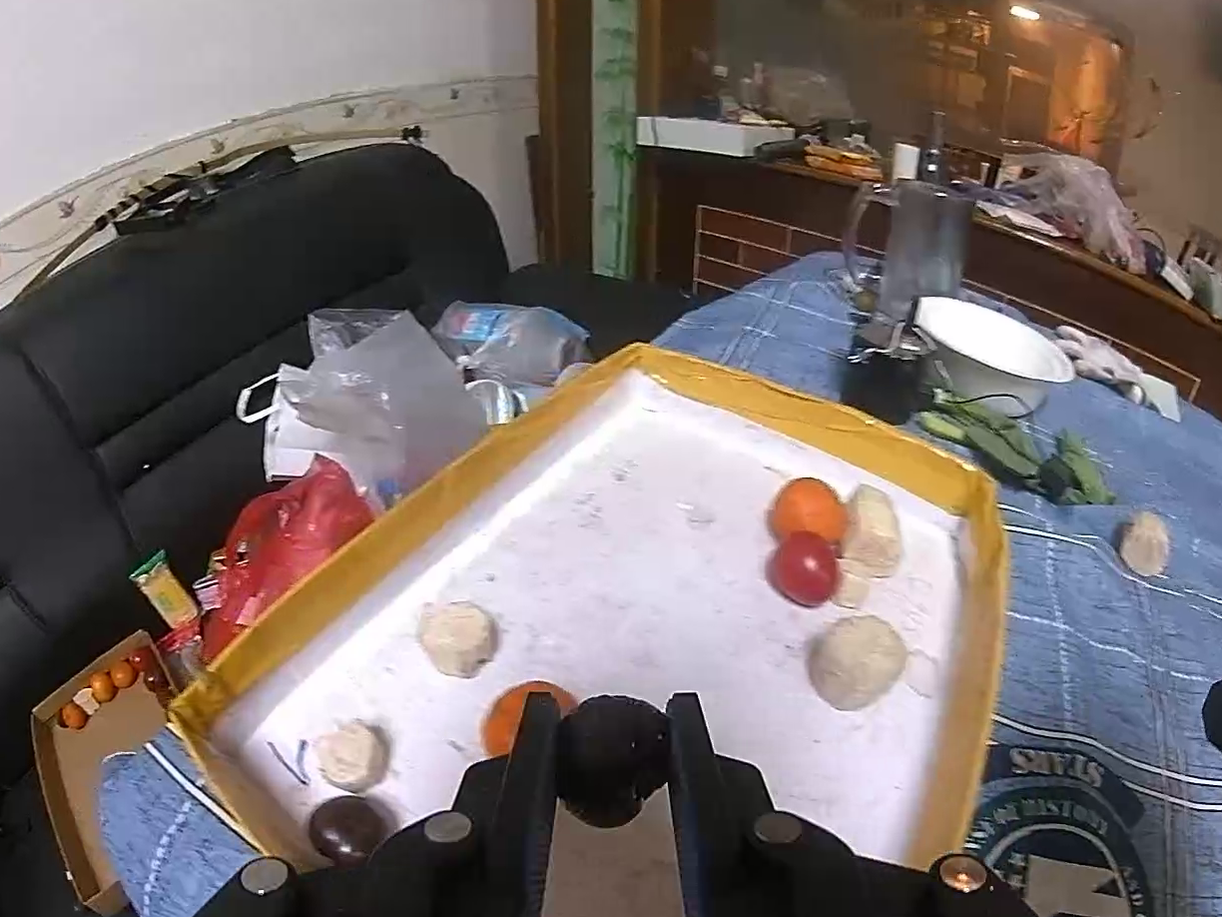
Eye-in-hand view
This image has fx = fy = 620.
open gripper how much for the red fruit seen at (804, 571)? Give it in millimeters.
Best guess: 28 millimeters.
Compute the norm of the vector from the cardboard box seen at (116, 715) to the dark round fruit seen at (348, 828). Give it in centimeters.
Roughly 57.2 centimeters in a straight line.
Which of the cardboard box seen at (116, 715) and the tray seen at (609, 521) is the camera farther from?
The cardboard box is the farther one.
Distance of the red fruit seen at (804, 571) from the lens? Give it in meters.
The red fruit seen at (804, 571) sits about 0.231 meters away.
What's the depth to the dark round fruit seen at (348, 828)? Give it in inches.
The camera is 5.8 inches from the dark round fruit seen at (348, 828).
